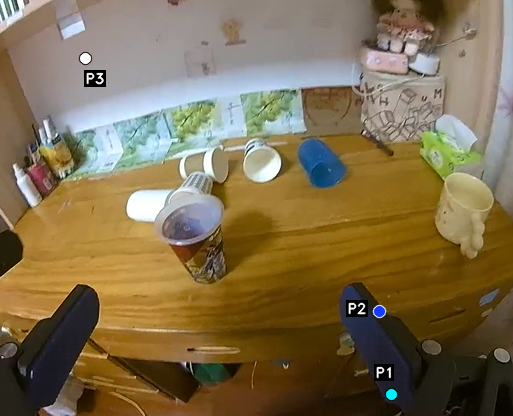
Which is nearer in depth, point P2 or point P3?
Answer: point P2
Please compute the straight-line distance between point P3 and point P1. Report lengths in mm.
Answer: ~835 mm
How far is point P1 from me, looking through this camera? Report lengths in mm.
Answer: ~71 mm
